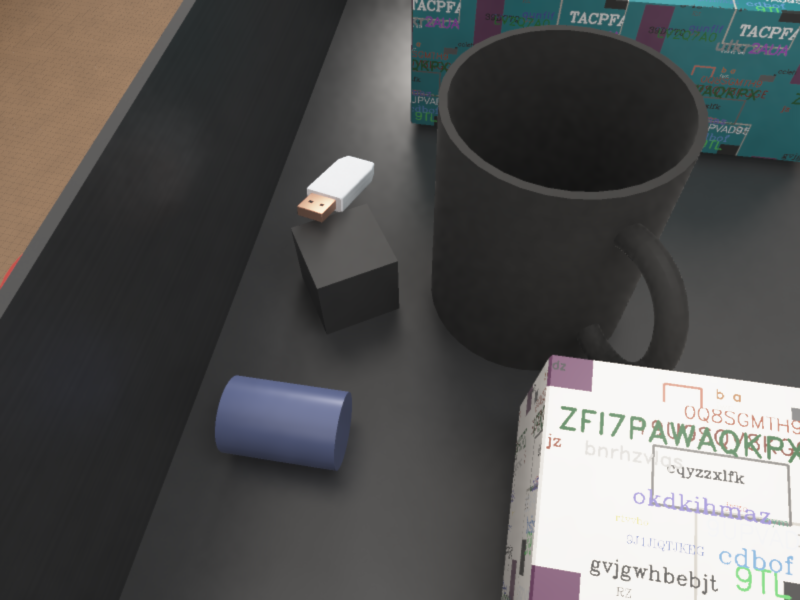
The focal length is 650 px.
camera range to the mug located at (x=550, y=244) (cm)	20
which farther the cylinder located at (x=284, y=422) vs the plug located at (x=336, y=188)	plug
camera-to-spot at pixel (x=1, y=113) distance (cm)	143
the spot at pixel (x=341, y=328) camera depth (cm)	28
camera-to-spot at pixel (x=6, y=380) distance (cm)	15
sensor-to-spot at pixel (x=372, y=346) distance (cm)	28
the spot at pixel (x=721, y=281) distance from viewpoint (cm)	30
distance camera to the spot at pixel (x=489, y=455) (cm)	25
